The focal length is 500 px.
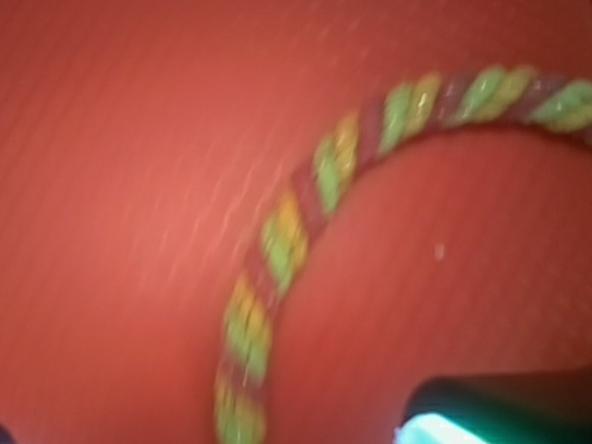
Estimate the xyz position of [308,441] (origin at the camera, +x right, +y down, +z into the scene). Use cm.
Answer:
(0.6, 8.6, 19.0)

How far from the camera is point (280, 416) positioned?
191 millimetres

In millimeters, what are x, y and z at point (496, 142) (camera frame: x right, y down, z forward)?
(80, -32, 211)

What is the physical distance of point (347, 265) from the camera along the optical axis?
0.660ft

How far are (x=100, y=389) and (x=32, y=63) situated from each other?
14.5 cm

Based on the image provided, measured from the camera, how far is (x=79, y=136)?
20.5 cm

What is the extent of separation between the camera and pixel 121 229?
200mm

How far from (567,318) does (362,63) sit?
5.13 inches

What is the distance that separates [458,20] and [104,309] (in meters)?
0.189

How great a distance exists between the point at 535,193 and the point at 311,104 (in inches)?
3.78

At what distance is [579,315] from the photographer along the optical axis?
0.203 m

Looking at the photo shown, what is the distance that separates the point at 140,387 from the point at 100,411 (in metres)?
0.020

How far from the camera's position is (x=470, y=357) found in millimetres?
197

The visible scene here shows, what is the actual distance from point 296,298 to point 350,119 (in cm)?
7.5

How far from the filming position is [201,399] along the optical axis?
0.191 m

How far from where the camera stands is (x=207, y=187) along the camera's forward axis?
0.671 ft

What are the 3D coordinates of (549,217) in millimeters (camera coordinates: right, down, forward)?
(100, -2, 208)

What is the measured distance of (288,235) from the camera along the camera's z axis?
20.0cm
